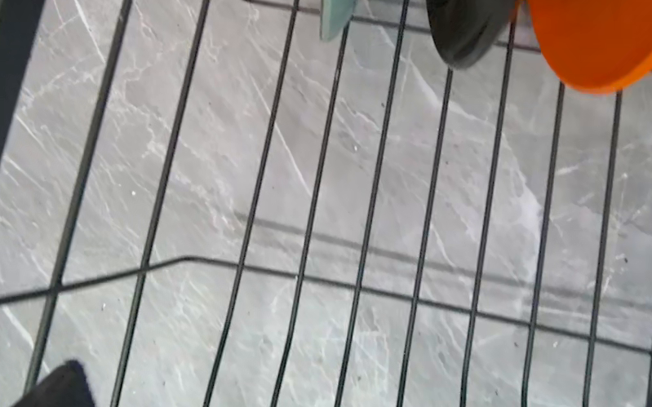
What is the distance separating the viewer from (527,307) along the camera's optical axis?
269 millimetres

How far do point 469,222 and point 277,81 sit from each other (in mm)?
117

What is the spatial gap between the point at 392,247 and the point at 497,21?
13.4cm

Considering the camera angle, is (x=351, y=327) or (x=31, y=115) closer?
(x=351, y=327)

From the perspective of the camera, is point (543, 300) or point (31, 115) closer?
point (543, 300)

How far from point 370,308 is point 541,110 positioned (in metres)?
0.124

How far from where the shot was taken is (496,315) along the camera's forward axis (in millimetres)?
271

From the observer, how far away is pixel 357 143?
0.278 m

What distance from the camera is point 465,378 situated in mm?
274

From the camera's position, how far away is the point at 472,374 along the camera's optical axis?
0.274 metres

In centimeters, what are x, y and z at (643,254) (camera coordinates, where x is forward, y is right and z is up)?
(26.0, 15.3, -2.2)

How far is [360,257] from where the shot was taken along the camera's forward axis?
0.916 ft

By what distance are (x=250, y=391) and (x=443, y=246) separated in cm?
11.2

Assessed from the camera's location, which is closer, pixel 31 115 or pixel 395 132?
pixel 395 132

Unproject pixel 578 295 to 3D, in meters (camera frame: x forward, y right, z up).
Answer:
(0.265, 0.121, -0.040)

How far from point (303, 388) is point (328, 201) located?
82 millimetres

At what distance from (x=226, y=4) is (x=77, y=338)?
172 millimetres

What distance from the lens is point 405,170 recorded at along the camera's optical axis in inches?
10.83

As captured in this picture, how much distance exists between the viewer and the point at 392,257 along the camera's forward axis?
0.911ft

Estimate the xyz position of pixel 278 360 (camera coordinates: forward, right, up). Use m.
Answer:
(0.288, -0.021, -0.067)

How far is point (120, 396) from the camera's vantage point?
0.901 feet
